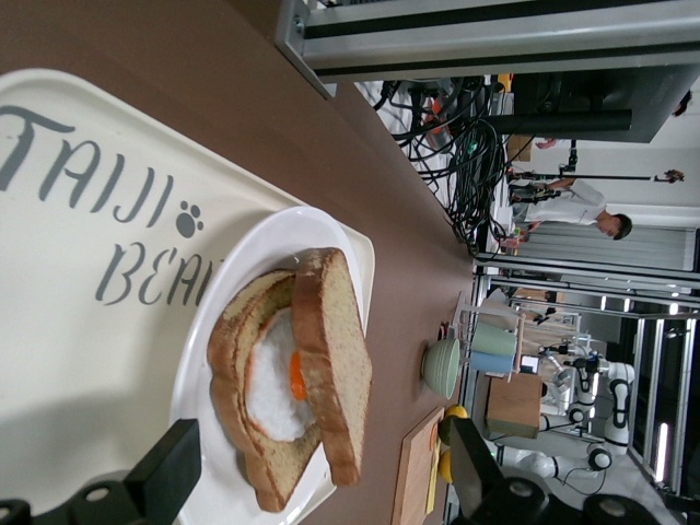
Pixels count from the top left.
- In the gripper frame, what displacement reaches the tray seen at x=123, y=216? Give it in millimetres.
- Shift 95 millimetres to the left, 83 millimetres up and 34 millimetres forward.
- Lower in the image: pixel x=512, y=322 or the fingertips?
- The fingertips are lower in the image.
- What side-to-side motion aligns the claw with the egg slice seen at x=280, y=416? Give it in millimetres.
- It comes to 37 millimetres to the left.
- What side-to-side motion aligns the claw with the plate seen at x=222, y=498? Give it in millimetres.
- It comes to 74 millimetres to the left.
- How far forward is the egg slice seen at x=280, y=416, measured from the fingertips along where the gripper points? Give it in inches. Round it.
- 4 inches.
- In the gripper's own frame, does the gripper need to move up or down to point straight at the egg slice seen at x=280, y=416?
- Move the gripper down.
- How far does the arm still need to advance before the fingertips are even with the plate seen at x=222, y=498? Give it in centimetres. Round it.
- 10 centimetres.
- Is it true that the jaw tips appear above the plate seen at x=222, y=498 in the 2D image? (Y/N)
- Y.
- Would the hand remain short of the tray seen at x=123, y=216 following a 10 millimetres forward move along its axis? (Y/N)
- Y
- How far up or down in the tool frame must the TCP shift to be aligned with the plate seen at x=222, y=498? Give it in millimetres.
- Move 94 millimetres down.
